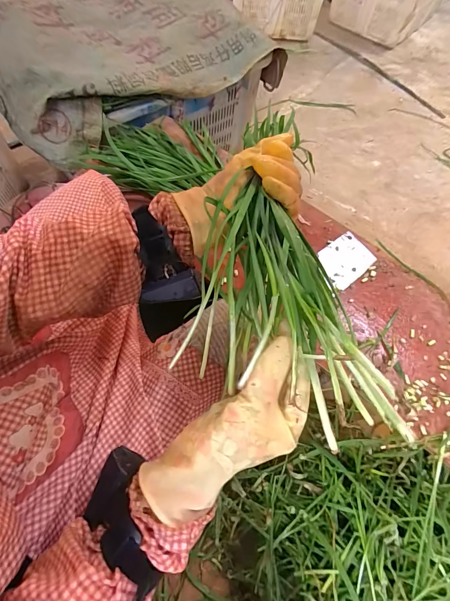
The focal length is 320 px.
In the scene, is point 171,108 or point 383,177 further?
point 383,177

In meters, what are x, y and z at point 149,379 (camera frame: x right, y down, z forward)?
(-0.095, 0.097, 0.407)

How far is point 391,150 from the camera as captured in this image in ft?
4.17

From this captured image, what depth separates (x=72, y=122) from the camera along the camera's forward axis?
70.8cm

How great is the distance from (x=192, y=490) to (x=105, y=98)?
0.79m

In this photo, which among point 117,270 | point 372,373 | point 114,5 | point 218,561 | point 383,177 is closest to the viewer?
point 372,373

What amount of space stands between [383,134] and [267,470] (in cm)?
134.3

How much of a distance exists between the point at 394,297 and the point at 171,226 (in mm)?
464

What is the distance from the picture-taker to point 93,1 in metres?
0.83

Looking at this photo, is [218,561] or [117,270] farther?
[218,561]

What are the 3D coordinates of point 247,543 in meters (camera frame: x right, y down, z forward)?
(0.047, 0.511, 0.711)

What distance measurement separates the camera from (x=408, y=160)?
4.135 ft

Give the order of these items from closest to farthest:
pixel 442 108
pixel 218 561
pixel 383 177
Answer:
pixel 218 561
pixel 383 177
pixel 442 108

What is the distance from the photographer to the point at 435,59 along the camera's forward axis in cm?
159.0

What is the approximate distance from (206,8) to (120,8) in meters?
0.23

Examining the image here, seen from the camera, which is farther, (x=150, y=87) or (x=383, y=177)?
(x=383, y=177)

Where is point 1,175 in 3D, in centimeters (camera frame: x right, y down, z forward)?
(-64.7, -36.2, 90.6)

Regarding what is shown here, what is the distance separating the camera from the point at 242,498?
2.292 ft

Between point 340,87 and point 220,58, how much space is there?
0.89 m

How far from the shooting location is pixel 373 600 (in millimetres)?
530

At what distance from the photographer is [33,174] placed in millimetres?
1220

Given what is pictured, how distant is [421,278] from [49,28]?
3.299 feet

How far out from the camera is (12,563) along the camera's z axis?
10.05 inches
